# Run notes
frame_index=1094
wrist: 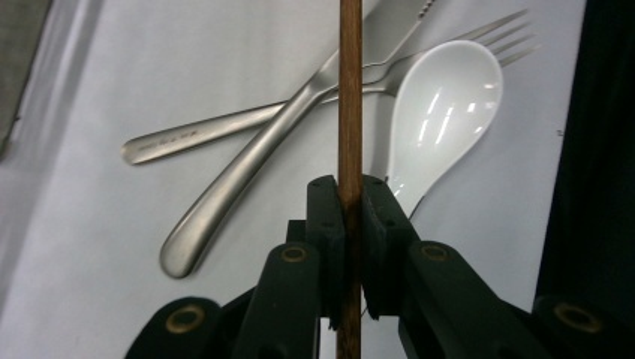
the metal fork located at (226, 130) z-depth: 16 centimetres
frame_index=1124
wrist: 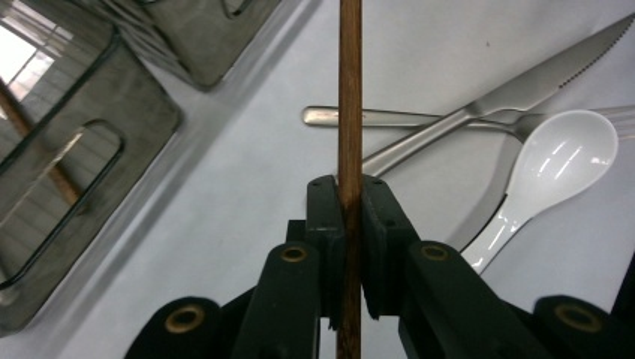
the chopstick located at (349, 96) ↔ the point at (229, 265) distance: 13 centimetres
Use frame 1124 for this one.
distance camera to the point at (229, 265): 18 centimetres
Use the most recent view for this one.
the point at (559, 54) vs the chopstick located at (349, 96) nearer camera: the chopstick located at (349, 96)
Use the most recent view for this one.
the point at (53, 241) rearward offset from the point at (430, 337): 9 centimetres
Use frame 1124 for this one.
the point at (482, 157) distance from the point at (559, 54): 8 centimetres
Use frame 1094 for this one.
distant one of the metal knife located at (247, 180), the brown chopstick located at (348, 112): the metal knife
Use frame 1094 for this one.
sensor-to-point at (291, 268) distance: 7 centimetres
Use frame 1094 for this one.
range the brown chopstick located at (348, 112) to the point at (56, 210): 15 centimetres
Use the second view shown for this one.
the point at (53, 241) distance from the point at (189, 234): 6 centimetres
